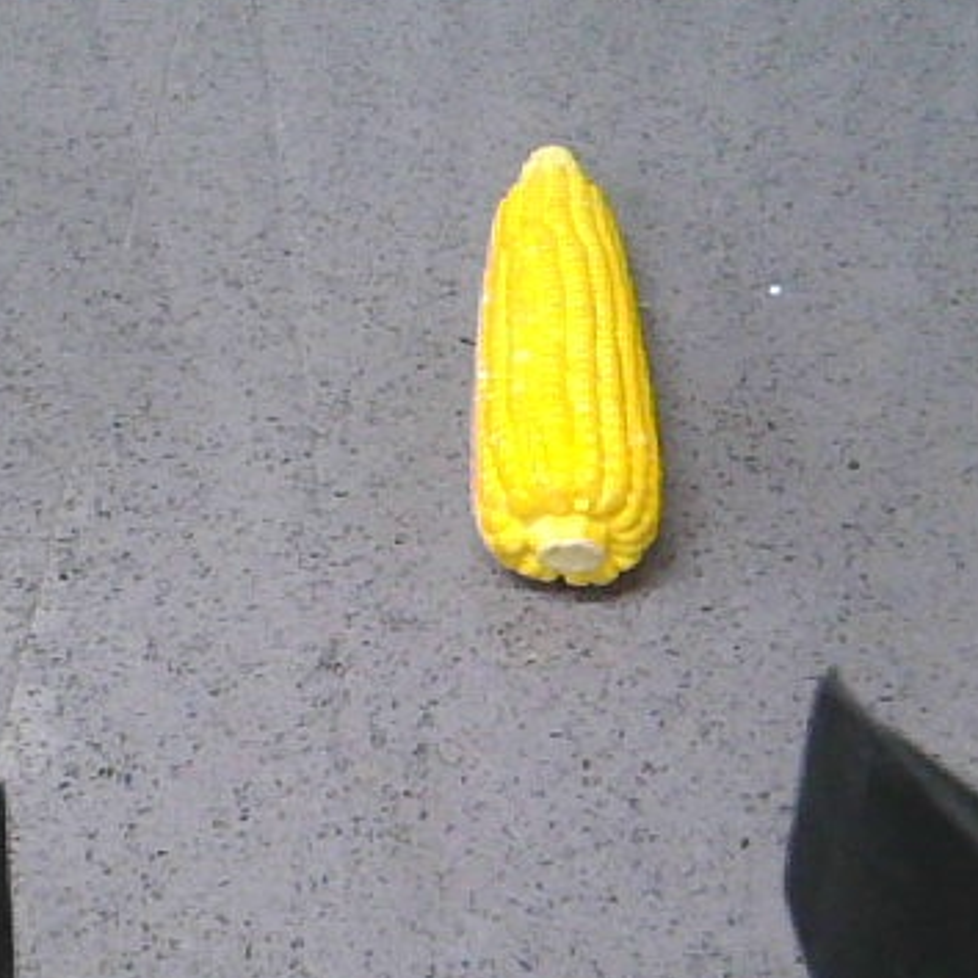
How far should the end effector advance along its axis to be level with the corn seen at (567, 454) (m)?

0.237

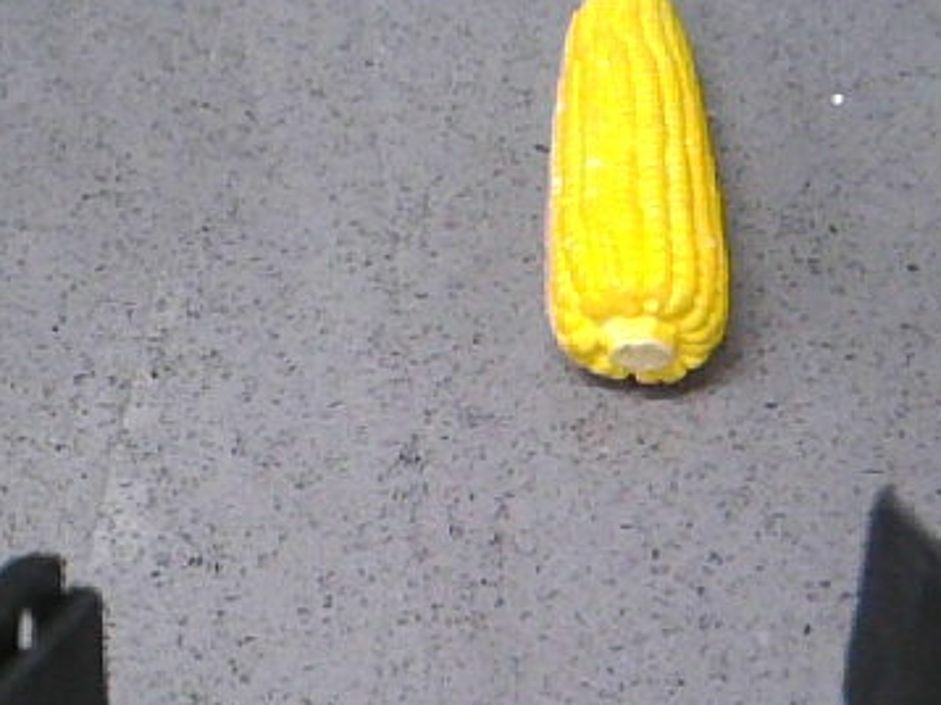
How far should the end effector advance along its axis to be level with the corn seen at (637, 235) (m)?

0.241

